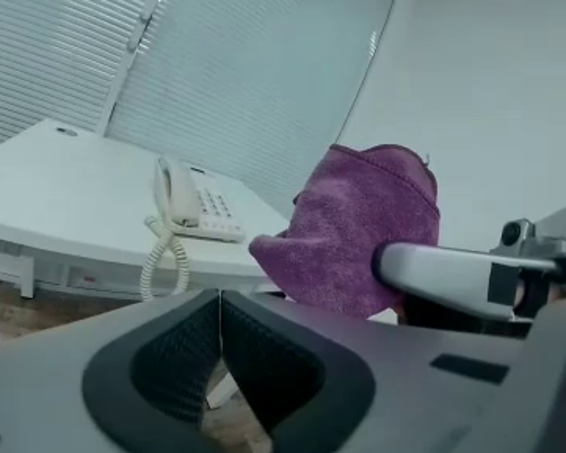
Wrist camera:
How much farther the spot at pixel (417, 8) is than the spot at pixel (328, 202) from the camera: 76.2 cm.
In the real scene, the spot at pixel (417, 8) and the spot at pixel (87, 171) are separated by 164.5 cm, point to point.
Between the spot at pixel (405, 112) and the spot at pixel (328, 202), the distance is 114.0 cm.
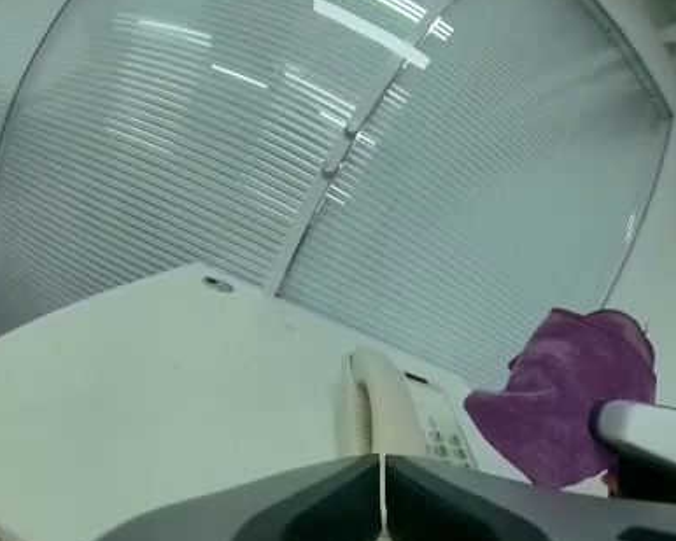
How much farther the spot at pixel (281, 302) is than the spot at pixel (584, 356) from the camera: 54.2 cm.
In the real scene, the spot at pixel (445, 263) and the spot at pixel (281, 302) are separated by 44.0 cm, point to point.
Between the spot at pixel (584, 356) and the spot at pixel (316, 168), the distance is 63.0 cm.
